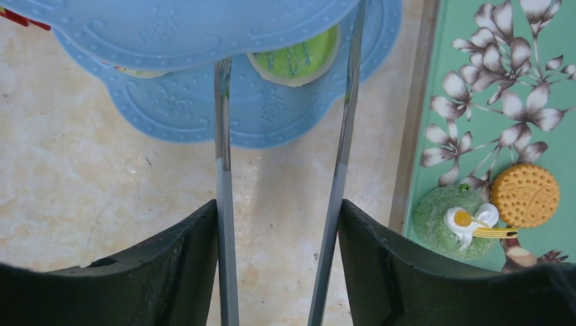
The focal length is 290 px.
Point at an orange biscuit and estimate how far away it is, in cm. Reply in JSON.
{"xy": [524, 195], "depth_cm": 21.8}
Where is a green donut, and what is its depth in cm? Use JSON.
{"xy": [295, 58], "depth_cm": 20.3}
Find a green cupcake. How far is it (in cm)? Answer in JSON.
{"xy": [448, 214], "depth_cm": 19.9}
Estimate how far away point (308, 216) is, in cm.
23.9
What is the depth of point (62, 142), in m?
0.239
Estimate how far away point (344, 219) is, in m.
0.130
